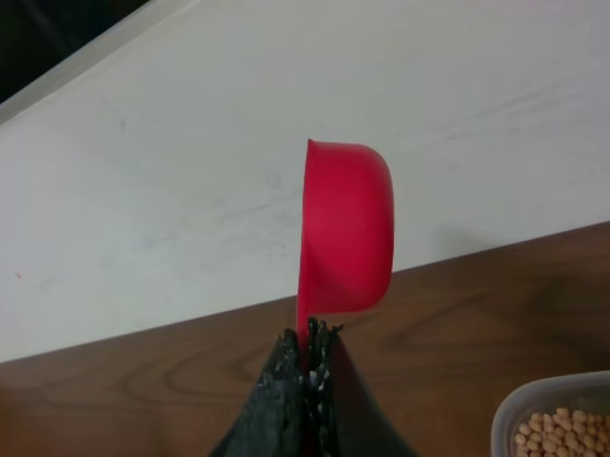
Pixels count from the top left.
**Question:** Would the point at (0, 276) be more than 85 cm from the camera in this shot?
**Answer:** No

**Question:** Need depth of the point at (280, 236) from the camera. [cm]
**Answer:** The point at (280, 236) sits about 50.6 cm away.

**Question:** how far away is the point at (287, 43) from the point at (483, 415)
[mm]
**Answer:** Somewhere around 359 mm.

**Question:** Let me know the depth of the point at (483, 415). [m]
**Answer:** Its depth is about 0.323 m.

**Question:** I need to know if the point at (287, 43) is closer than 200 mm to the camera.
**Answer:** No

